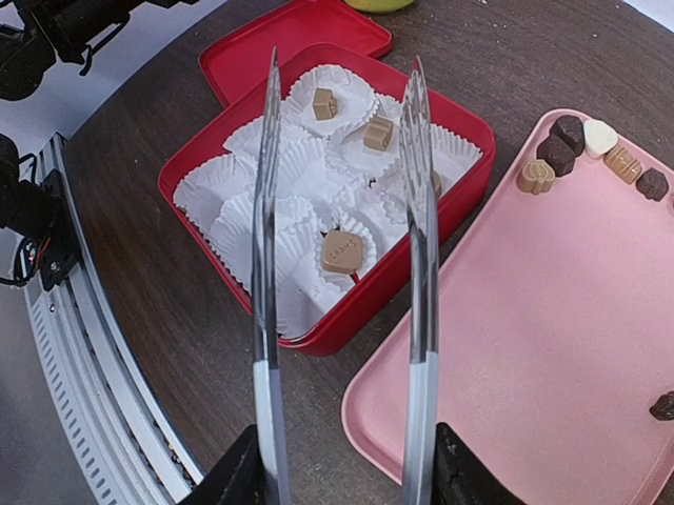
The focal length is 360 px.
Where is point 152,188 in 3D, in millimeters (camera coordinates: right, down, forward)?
(-195, -63, 328)

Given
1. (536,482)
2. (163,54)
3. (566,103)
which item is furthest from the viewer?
(163,54)

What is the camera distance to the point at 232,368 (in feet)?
0.79

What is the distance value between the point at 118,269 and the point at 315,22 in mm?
355

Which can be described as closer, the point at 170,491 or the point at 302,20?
the point at 170,491

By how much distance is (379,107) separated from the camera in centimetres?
27.4

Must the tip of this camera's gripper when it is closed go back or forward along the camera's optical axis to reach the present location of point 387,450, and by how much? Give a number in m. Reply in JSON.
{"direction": "forward", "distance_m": 0.104}

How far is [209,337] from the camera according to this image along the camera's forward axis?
253 millimetres

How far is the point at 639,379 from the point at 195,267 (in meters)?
0.34

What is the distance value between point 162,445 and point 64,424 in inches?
5.31

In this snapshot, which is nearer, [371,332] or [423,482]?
[423,482]

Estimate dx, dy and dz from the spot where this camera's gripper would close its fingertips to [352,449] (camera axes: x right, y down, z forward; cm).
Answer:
(0.5, 7.2, 11.0)

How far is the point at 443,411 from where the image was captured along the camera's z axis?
19.8cm

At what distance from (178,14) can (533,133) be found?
0.54 metres

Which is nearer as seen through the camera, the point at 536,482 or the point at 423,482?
the point at 423,482

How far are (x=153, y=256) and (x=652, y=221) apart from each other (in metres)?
0.42

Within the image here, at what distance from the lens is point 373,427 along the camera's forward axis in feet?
0.67

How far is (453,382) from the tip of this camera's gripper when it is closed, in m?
0.13

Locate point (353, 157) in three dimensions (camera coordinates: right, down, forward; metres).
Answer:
(0.009, -0.072, 0.271)

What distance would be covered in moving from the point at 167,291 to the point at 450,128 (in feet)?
0.85

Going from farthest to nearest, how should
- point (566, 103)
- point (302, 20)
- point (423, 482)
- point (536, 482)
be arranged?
point (302, 20) → point (566, 103) → point (536, 482) → point (423, 482)

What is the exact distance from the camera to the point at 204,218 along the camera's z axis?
275 millimetres

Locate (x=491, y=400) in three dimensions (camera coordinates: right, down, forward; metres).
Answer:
(0.091, 0.092, 0.193)

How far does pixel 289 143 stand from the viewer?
26.8 centimetres

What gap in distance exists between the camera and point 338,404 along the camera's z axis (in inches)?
8.48

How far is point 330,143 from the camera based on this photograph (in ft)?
0.86

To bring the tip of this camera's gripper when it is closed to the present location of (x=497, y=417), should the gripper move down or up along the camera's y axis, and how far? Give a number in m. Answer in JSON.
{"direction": "down", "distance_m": 0.048}
